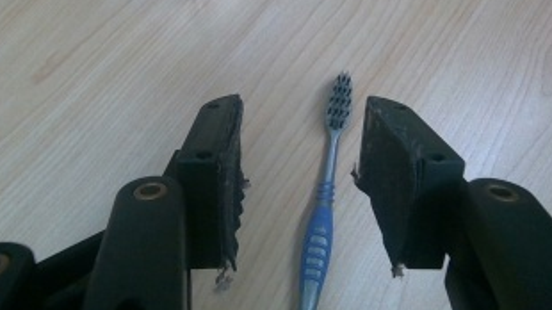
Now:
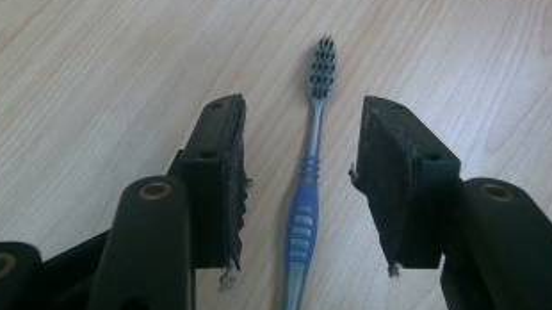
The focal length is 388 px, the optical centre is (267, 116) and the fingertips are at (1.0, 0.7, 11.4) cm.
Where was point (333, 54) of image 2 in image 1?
[350, 89]
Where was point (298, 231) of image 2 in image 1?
[313, 251]
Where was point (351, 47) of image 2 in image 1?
[366, 83]
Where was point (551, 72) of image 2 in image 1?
[551, 112]
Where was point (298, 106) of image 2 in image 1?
[316, 135]
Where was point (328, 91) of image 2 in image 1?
[344, 123]
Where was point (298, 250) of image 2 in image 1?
[313, 268]
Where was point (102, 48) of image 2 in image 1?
[139, 76]
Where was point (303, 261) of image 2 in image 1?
[317, 278]
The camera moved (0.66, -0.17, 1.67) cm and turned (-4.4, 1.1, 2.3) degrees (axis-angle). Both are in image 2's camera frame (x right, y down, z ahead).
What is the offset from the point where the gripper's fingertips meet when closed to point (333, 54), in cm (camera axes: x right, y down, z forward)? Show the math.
Match in image 1: (350, 89)
Lens distortion: small
With the camera's turn undone = (350, 89) rotated by (4.4, -1.1, -2.3) degrees = (341, 56)
Parallax in x = 341 − 333 = 8 px, too small to triangulate
Estimated depth ≈ 17.9 cm
Right of the camera = (x − centre x) × depth ÷ focal length = (333 − 267) × 17.9 ÷ 388 = 3.0 cm
Down from the camera = (y − centre y) × depth ÷ focal length = (54 − 116) × 17.9 ÷ 388 = -2.9 cm
From the fingertips = (right, down, depth) − fingertips = (3.0, -2.9, 17.9) − (1.0, 0.7, 11.4) = (2.0, -3.6, 6.5) cm
Between the fingers? no
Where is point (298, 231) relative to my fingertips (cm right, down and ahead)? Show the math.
Match in image 1: (313, 251)
Lens distortion: small
With the camera's turn undone = (313, 251) rotated by (4.4, -1.1, -2.3) degrees = (309, 216)
Parallax in y = 216 − 231 = -15 px
Pixels from centre = 216 − 116 = 100 px
Depth = (focal length × move down − pixels from centre × move ahead) ÷ parallax = (388 × (-0.17) − 100 × 1.67) ÷ (-15) = (-65.96 − 167) ÷ (-15) = -232.96 ÷ (-15) = 15.5 cm
Right of the camera = (x − centre x) × depth ÷ focal length = (298 − 267) × 15.5 ÷ 388 = 1.2 cm
Down from the camera = (y − centre y) × depth ÷ focal length = (231 − 116) × 15.5 ÷ 388 = 4.6 cm
From the fingertips = (right, down, depth) − fingertips = (1.2, 4.6, 15.5) − (1.0, 0.7, 11.4) = (0.2, 3.9, 4.1) cm
Between the fingers? no
